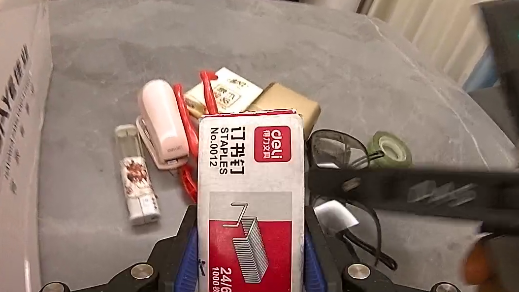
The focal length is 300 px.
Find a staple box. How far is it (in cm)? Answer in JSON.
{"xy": [251, 210], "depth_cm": 10.0}
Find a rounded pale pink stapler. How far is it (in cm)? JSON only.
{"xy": [163, 127], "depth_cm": 20.8}
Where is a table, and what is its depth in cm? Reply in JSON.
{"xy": [274, 48], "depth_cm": 41.3}
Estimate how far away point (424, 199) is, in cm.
11.4
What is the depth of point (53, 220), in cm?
16.9
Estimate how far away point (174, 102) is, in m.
0.22
